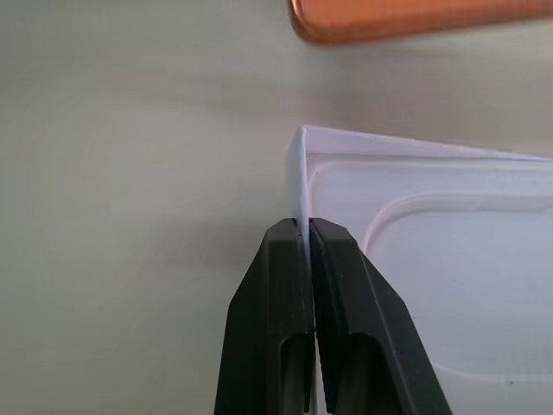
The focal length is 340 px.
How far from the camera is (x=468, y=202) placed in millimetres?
124

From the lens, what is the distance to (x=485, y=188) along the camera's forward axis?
12.7 cm

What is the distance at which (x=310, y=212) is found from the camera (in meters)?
0.11

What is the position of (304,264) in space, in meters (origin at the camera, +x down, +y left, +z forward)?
(0.012, -0.007, 0.073)

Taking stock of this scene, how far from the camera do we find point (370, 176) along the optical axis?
0.389ft

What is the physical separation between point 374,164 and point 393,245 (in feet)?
0.09

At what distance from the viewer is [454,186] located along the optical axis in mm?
124

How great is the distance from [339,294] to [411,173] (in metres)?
0.07

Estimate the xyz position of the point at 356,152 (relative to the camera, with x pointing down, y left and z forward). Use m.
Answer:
(-0.019, -0.029, 0.118)

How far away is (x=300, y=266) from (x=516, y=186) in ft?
0.35

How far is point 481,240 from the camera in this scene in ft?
0.40

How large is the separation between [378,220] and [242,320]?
0.228 feet

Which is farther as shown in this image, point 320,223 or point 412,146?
point 412,146

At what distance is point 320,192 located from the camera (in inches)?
4.55

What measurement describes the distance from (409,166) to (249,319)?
0.09 metres

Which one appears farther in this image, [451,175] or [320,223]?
[451,175]

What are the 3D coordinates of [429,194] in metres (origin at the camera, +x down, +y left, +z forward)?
(-0.005, -0.056, 0.122)

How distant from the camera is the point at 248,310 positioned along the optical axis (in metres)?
0.06

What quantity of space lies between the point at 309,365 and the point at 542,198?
0.12 m

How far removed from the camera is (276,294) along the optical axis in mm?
64

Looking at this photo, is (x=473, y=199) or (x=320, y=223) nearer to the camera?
(x=320, y=223)
